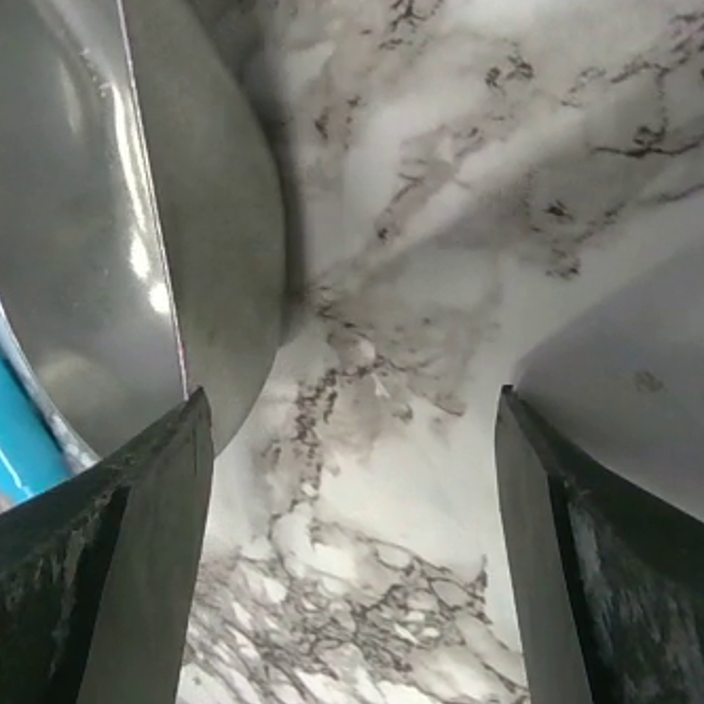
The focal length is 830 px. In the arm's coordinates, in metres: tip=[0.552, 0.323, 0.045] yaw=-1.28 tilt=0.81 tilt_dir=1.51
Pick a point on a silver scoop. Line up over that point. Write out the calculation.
Silver scoop: at (89, 161)
Spot straight below the gripper: (434, 368)
Offset right in the image ≈ -0.086 m
Offset up in the image ≈ 0.024 m
Image right, in the arm's axes = (cos(yaw), sin(yaw)) = (cos(-1.28), sin(-1.28)) = (0.287, -0.958)
Image up, in the arm's axes = (-sin(yaw), cos(yaw)) = (0.958, 0.287)
Move = offset right * image right + offset up * image up = -0.086 * (0.287, -0.958) + 0.024 * (0.958, 0.287) = (-0.002, 0.089) m
Goal = tip + move = (0.552, 0.323) + (-0.002, 0.089) = (0.550, 0.412) m
Distance to move = sqrt((-0.002)^2 + 0.089^2) = 0.089 m
Already lined up (within 0.02 m)? 0.089 >= 0.02, so no
